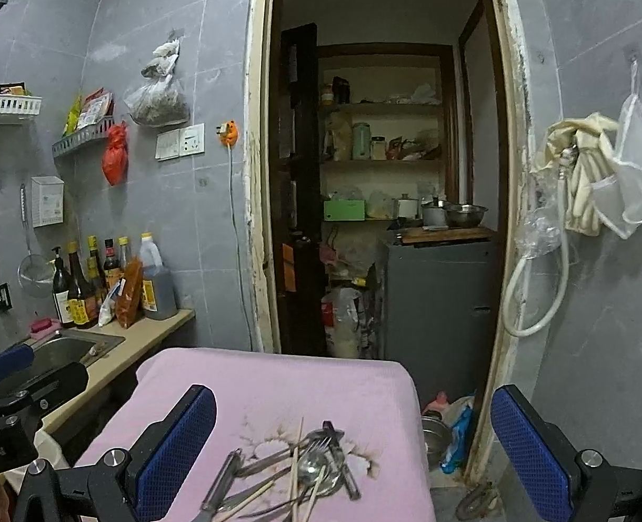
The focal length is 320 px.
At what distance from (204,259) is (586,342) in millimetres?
1033

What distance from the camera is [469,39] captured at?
1407 millimetres

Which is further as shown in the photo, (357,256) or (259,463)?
(357,256)

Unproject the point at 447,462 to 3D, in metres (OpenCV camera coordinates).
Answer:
(0.494, 0.795, 1.034)

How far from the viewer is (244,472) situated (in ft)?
1.128

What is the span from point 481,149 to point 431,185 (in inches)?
22.42

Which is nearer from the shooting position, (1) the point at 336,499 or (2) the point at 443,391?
(1) the point at 336,499

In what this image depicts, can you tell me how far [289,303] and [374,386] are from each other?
1252mm

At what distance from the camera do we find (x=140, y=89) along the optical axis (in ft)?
2.457

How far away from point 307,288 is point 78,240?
3.800ft

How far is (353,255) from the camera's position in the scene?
6.960ft

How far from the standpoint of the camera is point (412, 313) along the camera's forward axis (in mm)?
1200

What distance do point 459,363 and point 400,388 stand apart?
2.858 feet

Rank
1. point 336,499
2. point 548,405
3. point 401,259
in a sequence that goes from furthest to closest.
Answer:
1. point 401,259
2. point 548,405
3. point 336,499

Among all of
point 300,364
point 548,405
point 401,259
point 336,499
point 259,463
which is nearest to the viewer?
point 336,499

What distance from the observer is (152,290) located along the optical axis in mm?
840

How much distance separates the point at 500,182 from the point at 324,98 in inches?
57.51

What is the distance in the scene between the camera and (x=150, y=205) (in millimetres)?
904

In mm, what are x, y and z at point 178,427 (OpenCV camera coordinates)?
(-43, 47, 79)

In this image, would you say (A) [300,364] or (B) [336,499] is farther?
(A) [300,364]

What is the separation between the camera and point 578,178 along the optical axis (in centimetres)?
49.9

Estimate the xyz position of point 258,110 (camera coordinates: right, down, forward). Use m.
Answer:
(-0.176, -0.413, 0.811)

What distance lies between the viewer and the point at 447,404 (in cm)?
122.3
